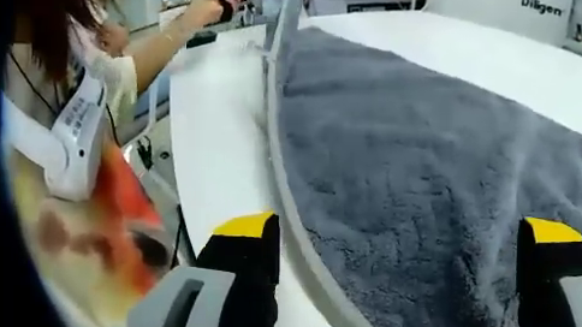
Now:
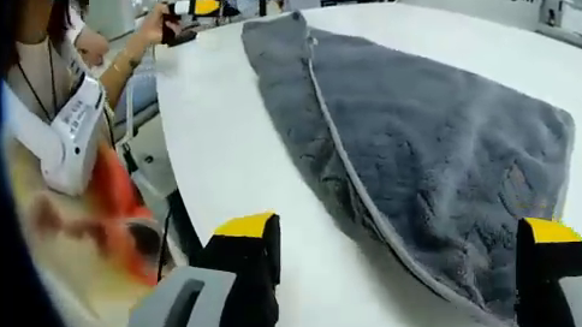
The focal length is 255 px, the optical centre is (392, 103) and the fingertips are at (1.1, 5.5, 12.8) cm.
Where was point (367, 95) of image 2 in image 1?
[397, 122]
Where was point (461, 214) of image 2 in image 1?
[501, 278]
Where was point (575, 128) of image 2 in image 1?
out of view
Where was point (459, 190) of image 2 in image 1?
[502, 250]
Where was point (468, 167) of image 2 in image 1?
[511, 221]
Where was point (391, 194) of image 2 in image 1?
[428, 253]
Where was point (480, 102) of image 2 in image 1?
[519, 136]
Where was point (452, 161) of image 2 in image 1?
[497, 215]
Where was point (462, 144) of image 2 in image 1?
[505, 191]
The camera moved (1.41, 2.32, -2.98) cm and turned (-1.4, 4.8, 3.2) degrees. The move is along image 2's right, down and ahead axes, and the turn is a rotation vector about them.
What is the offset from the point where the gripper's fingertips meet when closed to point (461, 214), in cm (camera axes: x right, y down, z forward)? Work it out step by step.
Same point in image 1: (501, 278)
Lens distortion: too large to triangulate
Estimated depth: about 14.9 cm
Right of the camera: about 4.4 cm
Down from the camera: about 7.2 cm
Offset = (right, down, depth) - fingertips = (4.4, 7.2, 14.9) - (1.1, 5.5, 12.8) = (3.3, 1.7, 2.1) cm
Is that point where the fingertips would close? no
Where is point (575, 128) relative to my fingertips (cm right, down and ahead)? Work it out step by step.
Same point in image 1: out of view, so can't triangulate
Estimated depth: about 25.9 cm
Right of the camera: about 22.9 cm
Down from the camera: about 3.1 cm
Offset = (right, down, depth) - fingertips = (22.9, 3.1, 25.9) - (1.1, 5.5, 12.8) = (21.8, -2.4, 13.1) cm
Is that point where the fingertips would close? no
